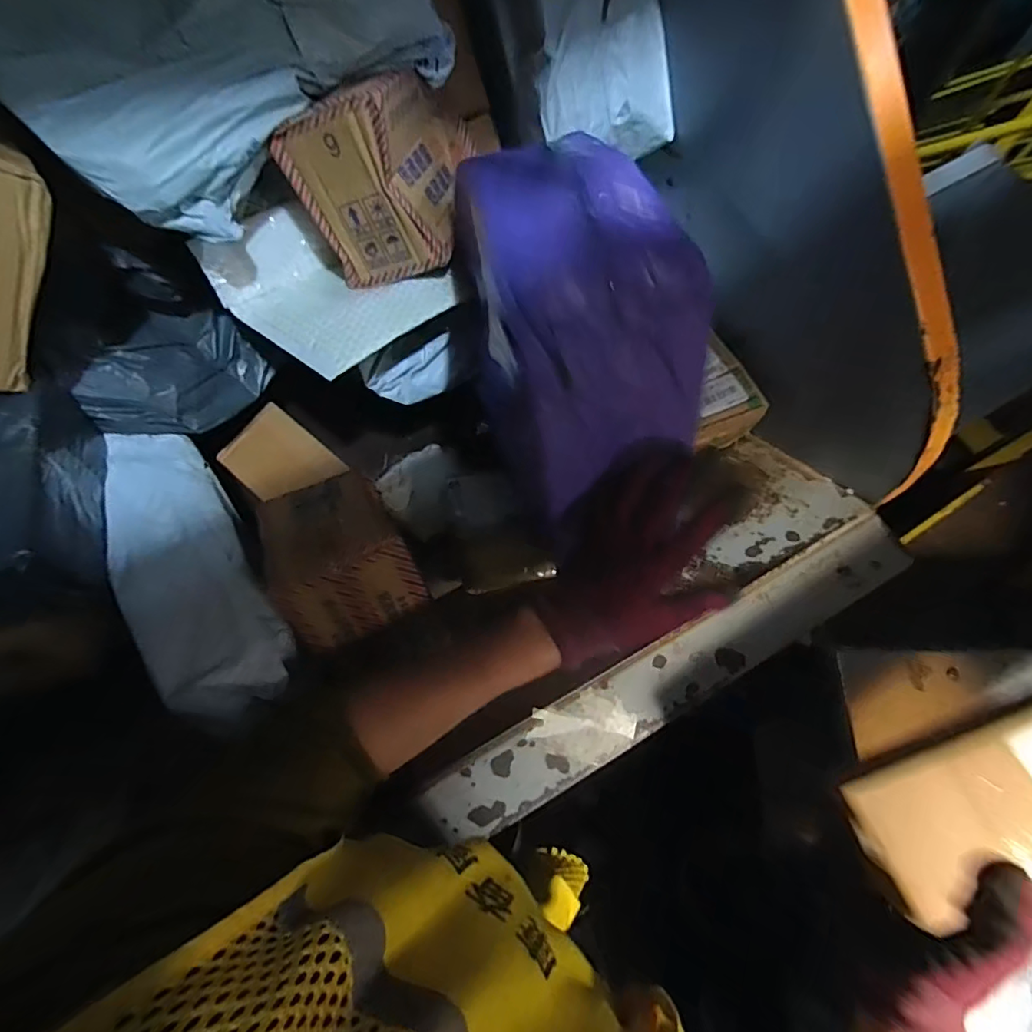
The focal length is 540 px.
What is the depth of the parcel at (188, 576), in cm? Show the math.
Edge pixels: (115, 433), (245, 713)
True size: about 26.5 cm
Size in the image = sqrt((245 - 115)^2 + (713 - 433)^2) = 309 px
Depth = focal length * true size / size in the image = 540 * 26.5 / 309 = 46.3 cm
